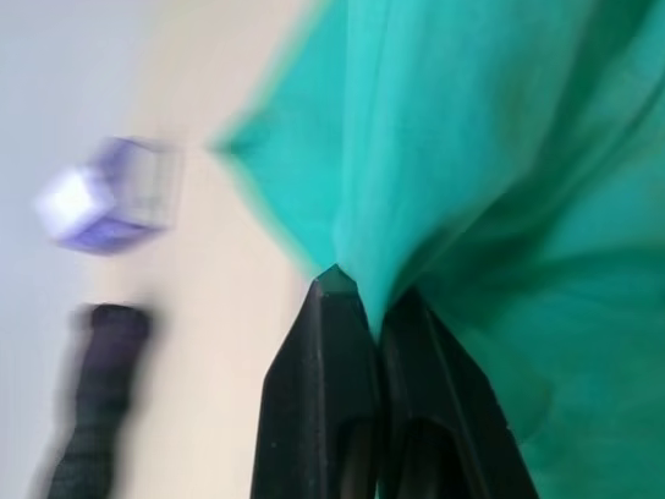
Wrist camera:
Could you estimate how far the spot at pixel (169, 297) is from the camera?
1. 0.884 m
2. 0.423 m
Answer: 2. 0.423 m
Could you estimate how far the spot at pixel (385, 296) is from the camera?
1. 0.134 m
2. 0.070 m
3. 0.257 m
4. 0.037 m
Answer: 2. 0.070 m
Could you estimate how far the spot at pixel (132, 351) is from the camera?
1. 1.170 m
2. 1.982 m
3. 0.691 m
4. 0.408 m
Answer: 4. 0.408 m
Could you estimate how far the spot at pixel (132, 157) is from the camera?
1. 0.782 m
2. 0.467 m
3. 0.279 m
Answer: 2. 0.467 m
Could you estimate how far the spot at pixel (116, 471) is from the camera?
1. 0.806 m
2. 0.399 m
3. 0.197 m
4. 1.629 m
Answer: 2. 0.399 m
